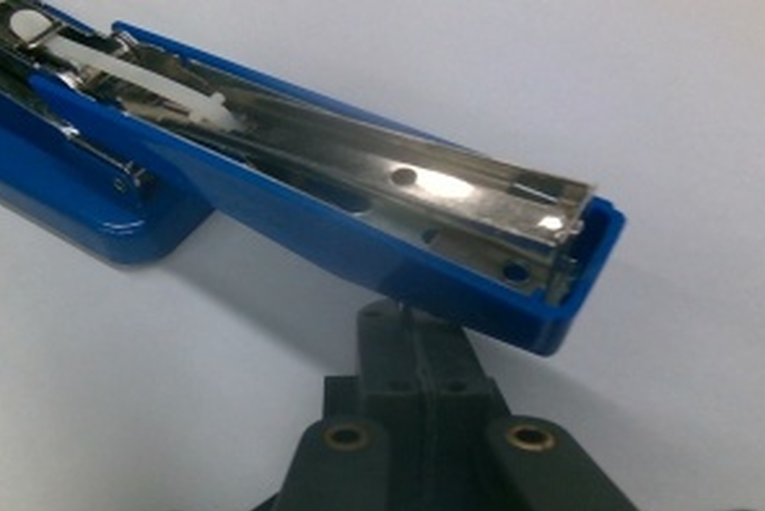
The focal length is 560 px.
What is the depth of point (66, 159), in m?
0.126
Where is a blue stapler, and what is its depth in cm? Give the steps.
Pixel: (120, 133)
Edge pixels: (165, 252), (230, 63)
Apparent size = √((230 − 165)² + (252 − 63)²) = 200 px
Real size ≈ 4.3 cm
Depth = focal length × real size / apparent size = 560 × 4.3 / 200 = 12.0 cm
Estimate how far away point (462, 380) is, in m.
0.078
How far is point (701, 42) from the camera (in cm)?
17.1
